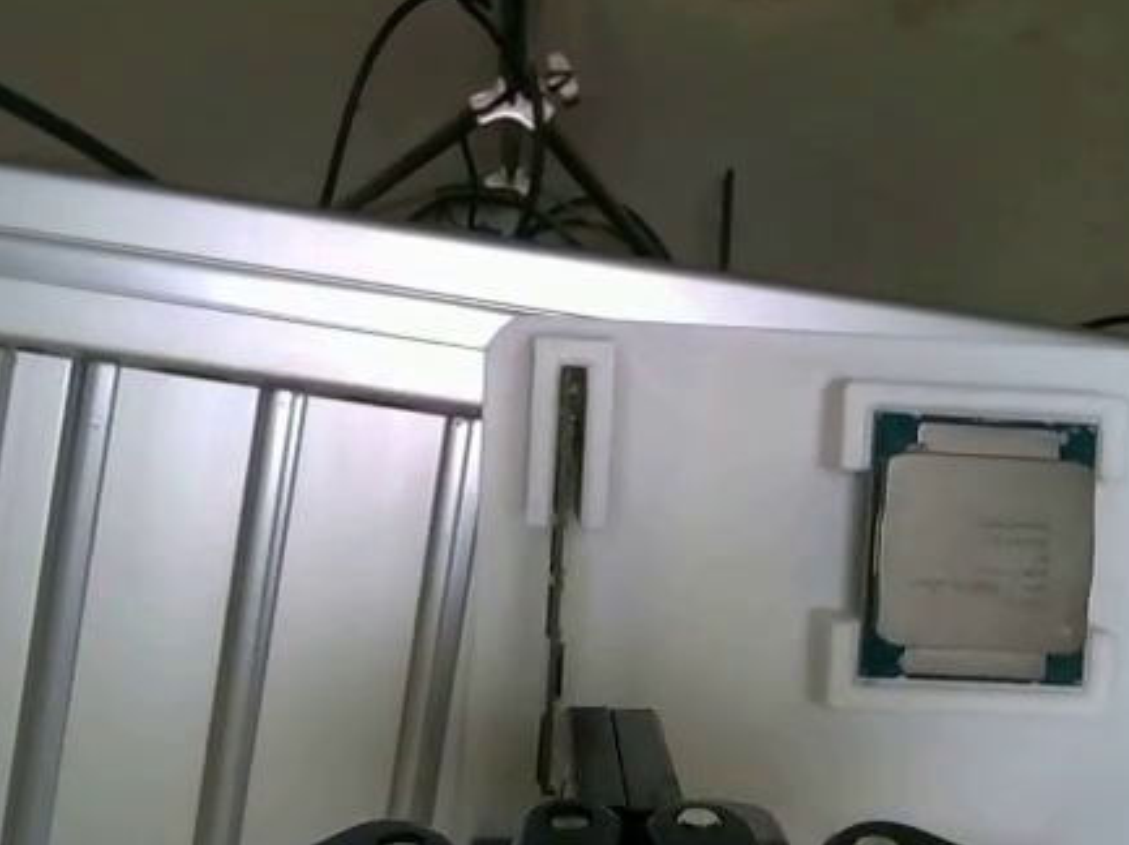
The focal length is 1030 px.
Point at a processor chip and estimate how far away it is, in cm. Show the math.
Pixel: (984, 509)
Edge pixels: (972, 678), (989, 423)
Size in the image = √((989 − 972)² + (678 − 423)²) = 256 px
Actual size ≈ 5.0 cm
Distance from the camera = focal length × actual size ÷ size in the image = 1030 × 5.0 ÷ 256 = 20.1 cm
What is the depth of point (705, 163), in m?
1.084
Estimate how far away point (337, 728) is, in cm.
21.6
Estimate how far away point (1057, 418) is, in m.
0.203
